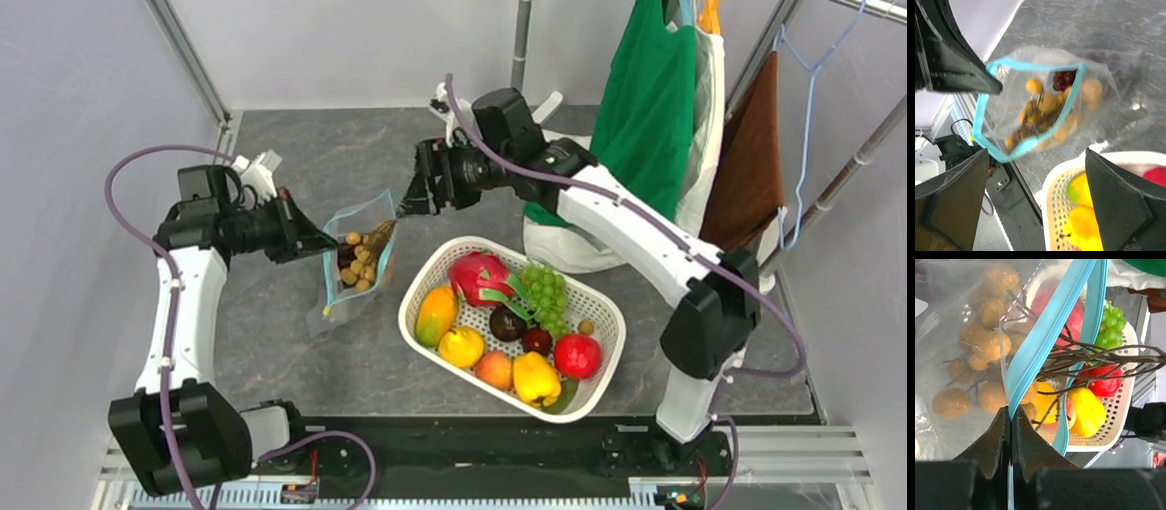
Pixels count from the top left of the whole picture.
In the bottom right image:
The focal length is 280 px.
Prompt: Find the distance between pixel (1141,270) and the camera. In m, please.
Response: Approximately 0.525 meters.

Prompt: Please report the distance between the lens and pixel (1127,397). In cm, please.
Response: Roughly 57.8 centimeters from the viewpoint.

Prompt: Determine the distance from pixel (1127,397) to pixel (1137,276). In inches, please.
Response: Roughly 9.4 inches.

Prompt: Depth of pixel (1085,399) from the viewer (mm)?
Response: Estimated at 497 millimeters.

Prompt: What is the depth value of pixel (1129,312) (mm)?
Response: 731 millimeters from the camera.

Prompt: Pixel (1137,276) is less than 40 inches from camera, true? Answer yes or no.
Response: Yes.

